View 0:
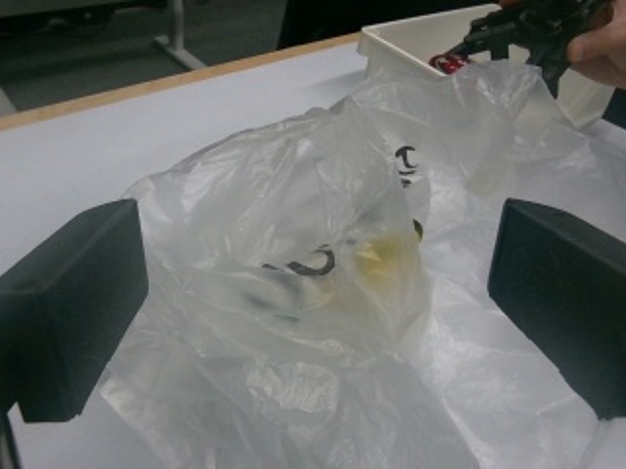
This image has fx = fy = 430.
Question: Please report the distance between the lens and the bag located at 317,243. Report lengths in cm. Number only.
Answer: 20.2

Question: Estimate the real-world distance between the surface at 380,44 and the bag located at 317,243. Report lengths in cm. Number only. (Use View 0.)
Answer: 31.5

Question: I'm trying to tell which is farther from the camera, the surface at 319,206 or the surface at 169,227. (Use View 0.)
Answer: surface at 319,206

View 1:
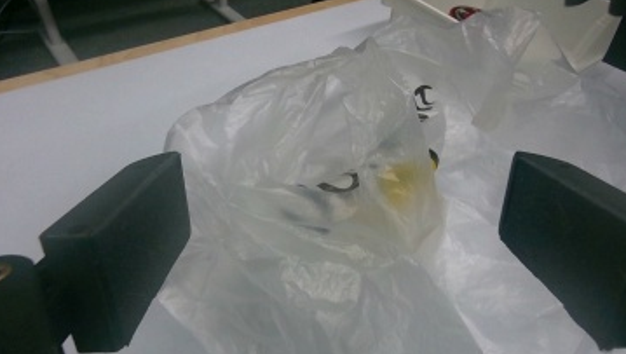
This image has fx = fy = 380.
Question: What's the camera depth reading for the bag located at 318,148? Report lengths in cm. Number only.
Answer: 20.7

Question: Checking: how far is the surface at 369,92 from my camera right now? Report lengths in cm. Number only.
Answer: 21.1

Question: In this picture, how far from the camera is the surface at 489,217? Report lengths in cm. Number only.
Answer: 32.1

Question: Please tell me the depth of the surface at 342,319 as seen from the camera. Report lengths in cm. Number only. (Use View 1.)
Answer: 12.1

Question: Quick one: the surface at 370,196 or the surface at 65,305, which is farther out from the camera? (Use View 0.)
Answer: surface at 370,196

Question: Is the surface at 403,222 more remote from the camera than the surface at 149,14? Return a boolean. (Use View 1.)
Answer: false

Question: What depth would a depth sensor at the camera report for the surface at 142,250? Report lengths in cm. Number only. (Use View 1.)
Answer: 7.7

